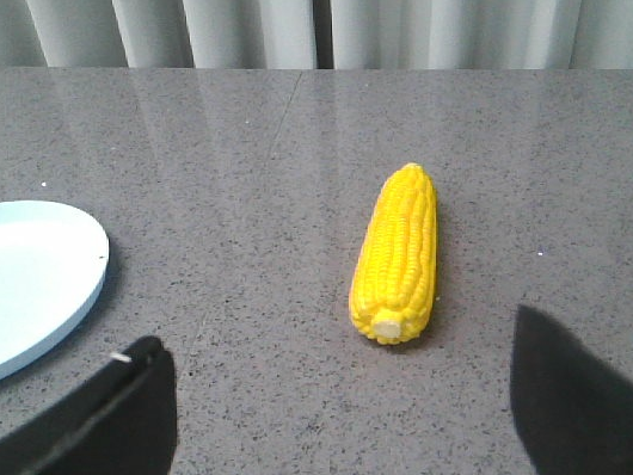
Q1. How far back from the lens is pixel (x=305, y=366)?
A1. About 0.356 metres

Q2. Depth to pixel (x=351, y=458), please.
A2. About 0.308 metres

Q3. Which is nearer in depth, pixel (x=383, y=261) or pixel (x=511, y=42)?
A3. Pixel (x=383, y=261)

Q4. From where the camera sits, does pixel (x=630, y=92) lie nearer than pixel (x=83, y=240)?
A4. No

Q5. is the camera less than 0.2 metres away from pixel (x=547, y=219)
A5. No

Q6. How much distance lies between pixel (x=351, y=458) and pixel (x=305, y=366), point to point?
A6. About 0.065 metres

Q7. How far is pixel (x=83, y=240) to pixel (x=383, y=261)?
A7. About 0.232 metres

